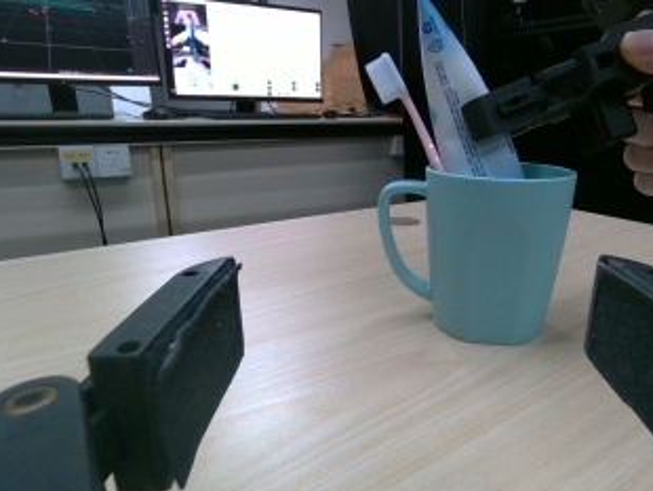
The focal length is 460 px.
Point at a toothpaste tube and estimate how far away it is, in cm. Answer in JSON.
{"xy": [483, 159], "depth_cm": 26.9}
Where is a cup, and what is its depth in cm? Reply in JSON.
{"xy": [496, 218], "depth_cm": 24.5}
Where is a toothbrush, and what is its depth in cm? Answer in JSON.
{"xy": [388, 81], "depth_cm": 27.0}
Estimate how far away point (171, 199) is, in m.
1.429
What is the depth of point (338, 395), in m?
0.227
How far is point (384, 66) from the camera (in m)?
0.268
